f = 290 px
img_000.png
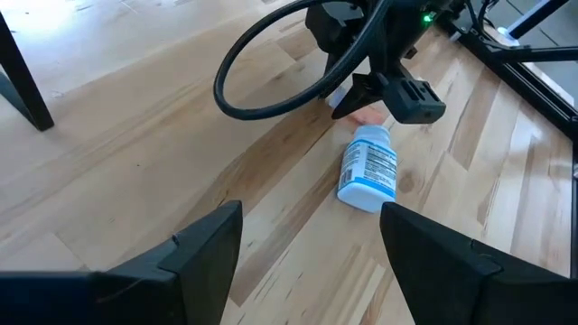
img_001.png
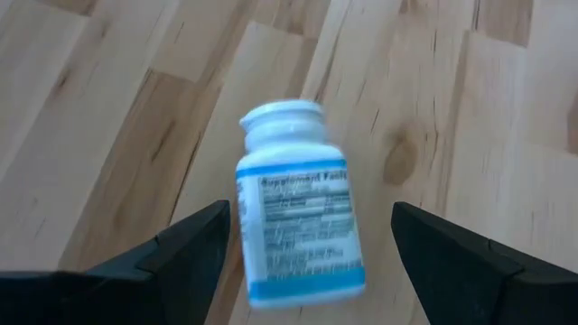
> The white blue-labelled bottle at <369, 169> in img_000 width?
approximately 5.4 centimeters
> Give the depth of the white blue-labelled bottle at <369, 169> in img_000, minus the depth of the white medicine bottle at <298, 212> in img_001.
15.9 centimeters
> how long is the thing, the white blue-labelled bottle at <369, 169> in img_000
approximately 9.0 centimeters
